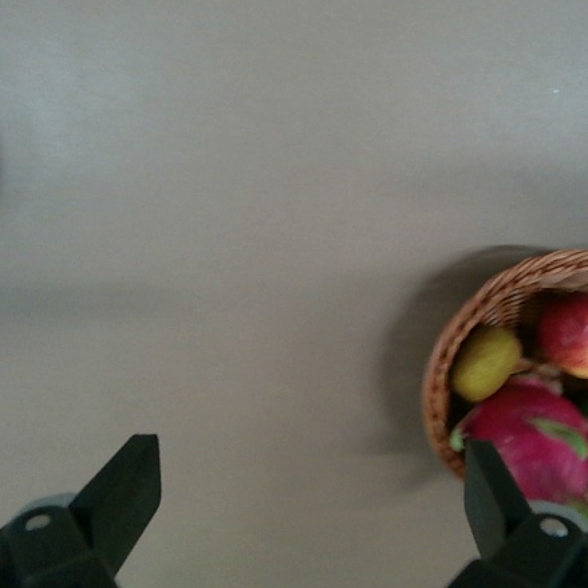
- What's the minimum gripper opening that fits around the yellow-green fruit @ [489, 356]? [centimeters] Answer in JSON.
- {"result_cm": 4.5}
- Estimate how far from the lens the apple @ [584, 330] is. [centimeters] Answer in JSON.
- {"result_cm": 42.2}
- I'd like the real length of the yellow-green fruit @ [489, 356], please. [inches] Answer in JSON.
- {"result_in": 2.6}
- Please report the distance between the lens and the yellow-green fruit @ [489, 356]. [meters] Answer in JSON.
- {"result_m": 0.429}
